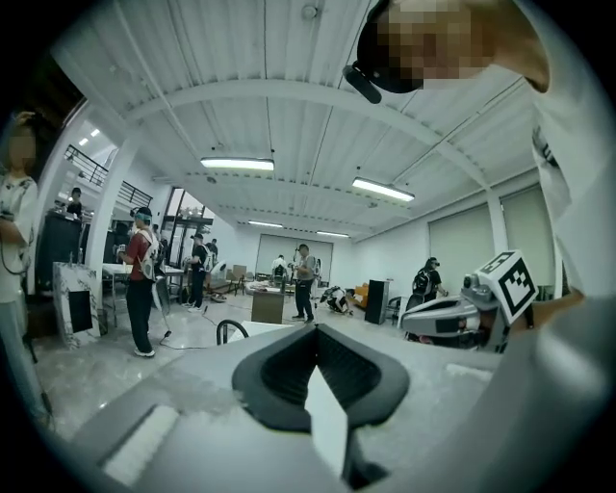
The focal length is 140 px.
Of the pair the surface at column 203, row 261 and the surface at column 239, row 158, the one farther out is the surface at column 203, row 261.
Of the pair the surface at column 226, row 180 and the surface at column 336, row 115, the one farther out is the surface at column 226, row 180.
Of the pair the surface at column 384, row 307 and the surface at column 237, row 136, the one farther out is the surface at column 384, row 307.
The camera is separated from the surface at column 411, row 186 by 223 cm.
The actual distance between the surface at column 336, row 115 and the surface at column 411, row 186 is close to 186 cm.
